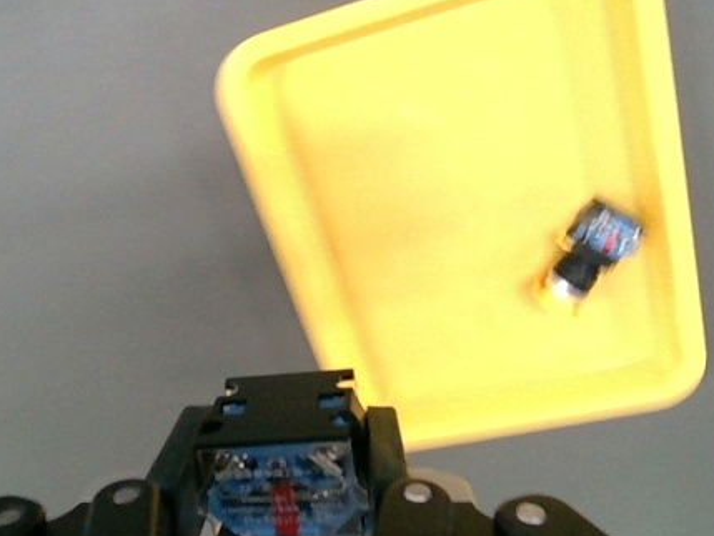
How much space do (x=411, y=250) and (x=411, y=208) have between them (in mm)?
33

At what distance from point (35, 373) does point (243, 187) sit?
271 mm

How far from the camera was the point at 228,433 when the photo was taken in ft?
0.445

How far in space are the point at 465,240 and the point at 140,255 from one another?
0.248 meters

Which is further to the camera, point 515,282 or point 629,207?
point 515,282

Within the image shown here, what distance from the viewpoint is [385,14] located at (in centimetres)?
37.1

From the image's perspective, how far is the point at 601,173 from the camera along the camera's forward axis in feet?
1.435

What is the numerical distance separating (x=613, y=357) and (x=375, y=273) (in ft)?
0.629

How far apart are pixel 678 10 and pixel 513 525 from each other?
0.381 meters

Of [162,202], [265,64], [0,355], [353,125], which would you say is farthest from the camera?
[0,355]

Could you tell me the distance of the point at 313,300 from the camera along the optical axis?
0.468m

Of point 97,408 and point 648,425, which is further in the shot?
point 97,408

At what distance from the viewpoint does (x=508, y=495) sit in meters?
0.579

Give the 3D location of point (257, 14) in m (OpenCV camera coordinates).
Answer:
(-0.065, -0.165, 0.405)

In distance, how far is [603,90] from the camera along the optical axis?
41.1cm

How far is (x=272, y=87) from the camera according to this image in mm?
418

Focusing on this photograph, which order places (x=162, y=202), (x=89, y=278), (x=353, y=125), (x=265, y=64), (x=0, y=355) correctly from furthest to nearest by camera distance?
1. (x=0, y=355)
2. (x=89, y=278)
3. (x=162, y=202)
4. (x=353, y=125)
5. (x=265, y=64)

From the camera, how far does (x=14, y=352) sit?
0.548 meters

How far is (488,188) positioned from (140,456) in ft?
1.304

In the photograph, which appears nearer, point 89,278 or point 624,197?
point 624,197

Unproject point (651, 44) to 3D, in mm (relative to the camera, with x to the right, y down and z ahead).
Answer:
(172, -131, 377)

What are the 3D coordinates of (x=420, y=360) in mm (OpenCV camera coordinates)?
(49, 72, 516)

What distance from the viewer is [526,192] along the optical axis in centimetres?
44.6
